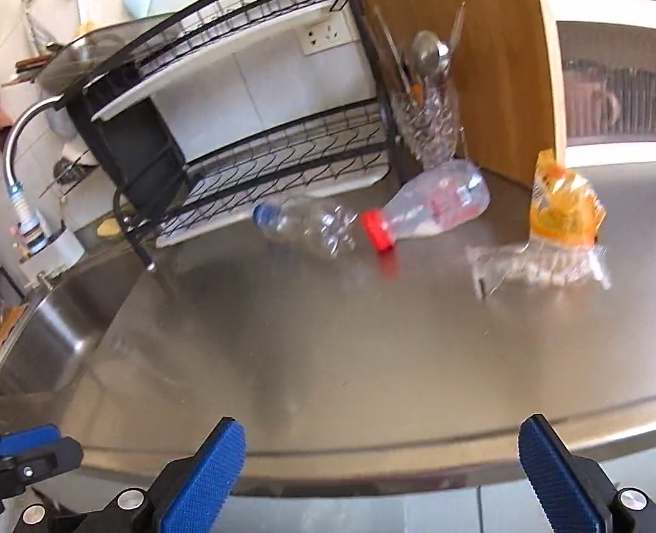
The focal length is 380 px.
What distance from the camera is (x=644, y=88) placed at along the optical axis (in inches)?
12.33

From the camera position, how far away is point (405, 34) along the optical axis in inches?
17.56

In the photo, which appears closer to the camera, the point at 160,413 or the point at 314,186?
the point at 160,413

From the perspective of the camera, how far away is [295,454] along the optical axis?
235 millimetres

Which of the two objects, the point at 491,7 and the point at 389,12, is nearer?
the point at 491,7

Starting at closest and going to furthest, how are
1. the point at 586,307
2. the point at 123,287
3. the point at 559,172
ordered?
the point at 586,307 < the point at 559,172 < the point at 123,287

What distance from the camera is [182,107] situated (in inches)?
25.88

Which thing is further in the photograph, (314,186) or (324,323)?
(314,186)

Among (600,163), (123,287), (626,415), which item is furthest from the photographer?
(123,287)

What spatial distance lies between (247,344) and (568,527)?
31.0 cm

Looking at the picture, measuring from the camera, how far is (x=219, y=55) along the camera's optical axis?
1.311 ft

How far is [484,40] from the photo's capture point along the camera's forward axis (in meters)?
0.33

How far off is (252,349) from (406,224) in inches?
7.18

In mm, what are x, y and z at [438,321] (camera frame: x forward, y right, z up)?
(284, 85, -41)

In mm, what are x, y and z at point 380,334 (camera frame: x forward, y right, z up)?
(294, 41, -53)

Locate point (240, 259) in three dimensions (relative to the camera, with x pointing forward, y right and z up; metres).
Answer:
(0.473, -0.110, 0.010)

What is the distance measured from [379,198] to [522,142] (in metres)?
0.19

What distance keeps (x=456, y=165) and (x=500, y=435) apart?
24.6cm

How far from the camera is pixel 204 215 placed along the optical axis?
0.54 metres

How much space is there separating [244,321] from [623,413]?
332 mm

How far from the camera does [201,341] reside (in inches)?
14.58

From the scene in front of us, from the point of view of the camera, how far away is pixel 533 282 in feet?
0.92

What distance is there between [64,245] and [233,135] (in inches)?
20.95
